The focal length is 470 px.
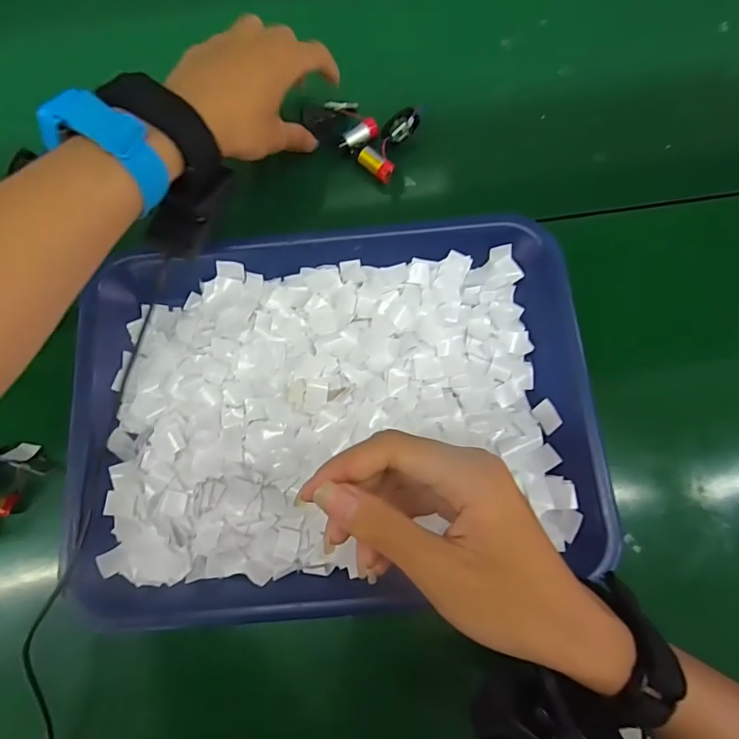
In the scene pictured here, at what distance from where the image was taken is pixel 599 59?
1.508 feet

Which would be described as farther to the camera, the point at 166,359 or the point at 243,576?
the point at 166,359

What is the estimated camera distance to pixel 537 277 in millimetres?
335

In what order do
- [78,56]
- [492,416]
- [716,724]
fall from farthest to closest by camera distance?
[78,56] → [492,416] → [716,724]

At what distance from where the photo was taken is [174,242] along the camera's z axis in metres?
0.293

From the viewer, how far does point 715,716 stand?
0.760 ft

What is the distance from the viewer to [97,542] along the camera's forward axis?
11.35 inches

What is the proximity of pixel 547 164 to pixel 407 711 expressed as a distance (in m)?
0.549

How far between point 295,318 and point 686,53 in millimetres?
421

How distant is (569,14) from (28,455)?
2.008 ft

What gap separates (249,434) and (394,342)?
0.390 feet

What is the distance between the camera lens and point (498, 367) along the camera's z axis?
1.082 ft

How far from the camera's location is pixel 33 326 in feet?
0.683

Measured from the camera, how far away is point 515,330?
33.4 centimetres

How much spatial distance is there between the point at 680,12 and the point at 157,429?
563 millimetres

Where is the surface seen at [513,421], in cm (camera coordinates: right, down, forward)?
(9.8, 3.6, 32.2)

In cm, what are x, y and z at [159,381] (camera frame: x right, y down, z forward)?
(-14.7, 0.9, 32.2)

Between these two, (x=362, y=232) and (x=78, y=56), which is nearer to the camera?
(x=362, y=232)

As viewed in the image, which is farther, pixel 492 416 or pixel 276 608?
pixel 492 416

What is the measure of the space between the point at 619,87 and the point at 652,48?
0.118ft

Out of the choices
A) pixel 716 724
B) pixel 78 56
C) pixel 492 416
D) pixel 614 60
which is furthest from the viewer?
pixel 78 56

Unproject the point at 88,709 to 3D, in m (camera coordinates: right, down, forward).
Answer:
(-0.179, 0.217, 0.293)

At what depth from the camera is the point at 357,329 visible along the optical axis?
34.1cm
